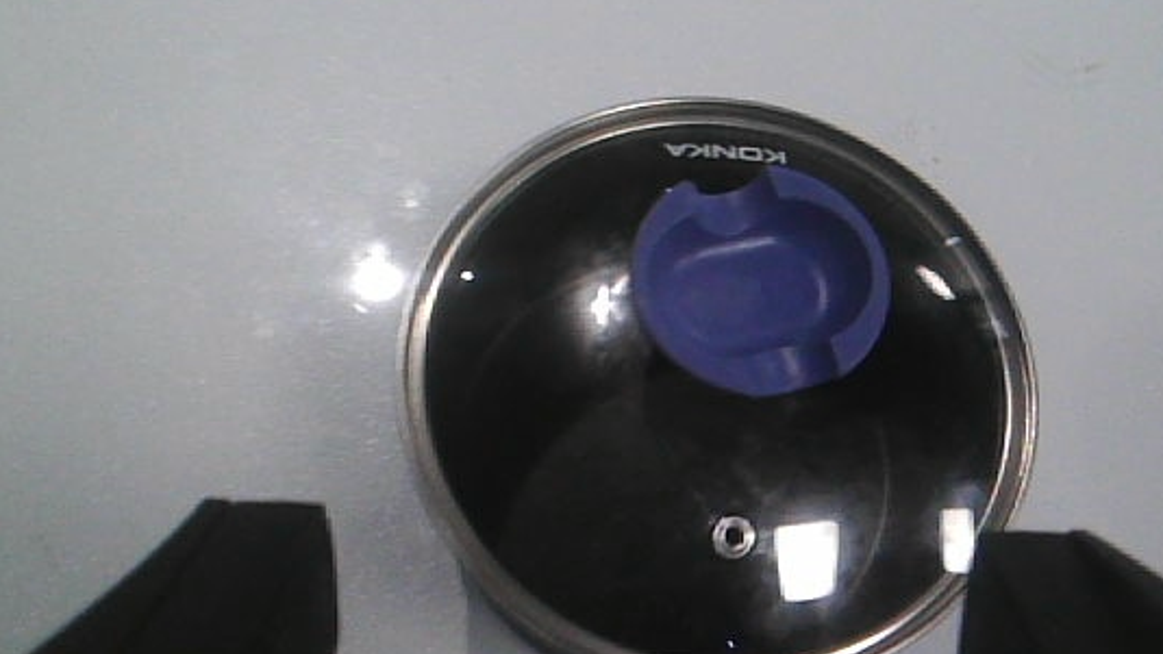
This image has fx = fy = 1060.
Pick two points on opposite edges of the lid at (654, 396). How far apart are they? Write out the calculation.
Actual size ≈ 17.3 cm
Edges: (407, 396), (1033, 396)
Size in pixels = 1033 - 407 = 626 px
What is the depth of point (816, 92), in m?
0.45
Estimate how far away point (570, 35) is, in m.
0.45
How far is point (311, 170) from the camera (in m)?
0.41
